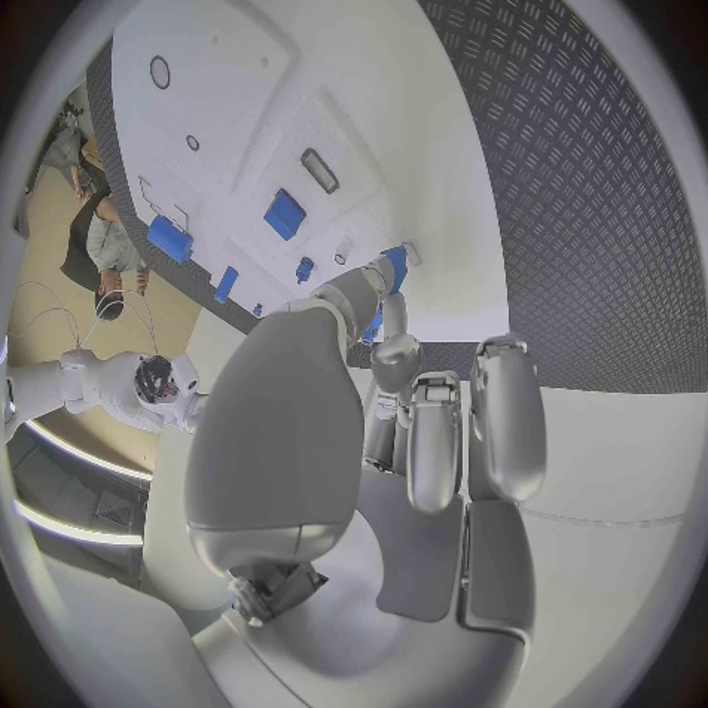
Question: Now find how far pixel (461, 173) is from pixel (524, 229). I need it in inches. Format: JSON
Answer: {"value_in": 1.9}

Question: What is the depth value of pixel (490, 256)? I need it in inches. Format: JSON
Answer: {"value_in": 4.1}

Question: i need the depth for pixel (506, 223)
I need it in inches. Format: JSON
Answer: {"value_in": 3.4}

Question: Out of pixel (258, 217) and pixel (461, 173), which is closer in? Format: JSON
Answer: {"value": "pixel (461, 173)"}

Question: Could you check which is nearer to the camera, pixel (429, 301) or pixel (524, 229)? Format: JSON
Answer: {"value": "pixel (524, 229)"}

Question: Along the viewing direction, how far away is pixel (396, 229)? I need it in inches. Format: JSON
Answer: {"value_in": 4.8}

